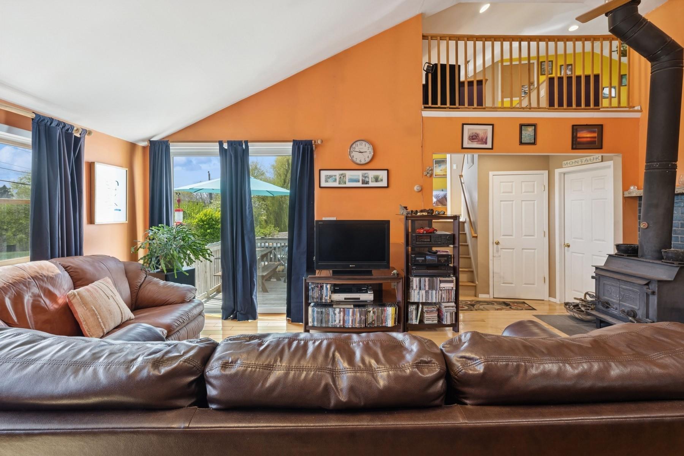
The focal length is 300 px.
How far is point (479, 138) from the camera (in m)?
3.749
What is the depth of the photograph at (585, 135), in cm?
376.0
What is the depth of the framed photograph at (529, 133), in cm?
376.0
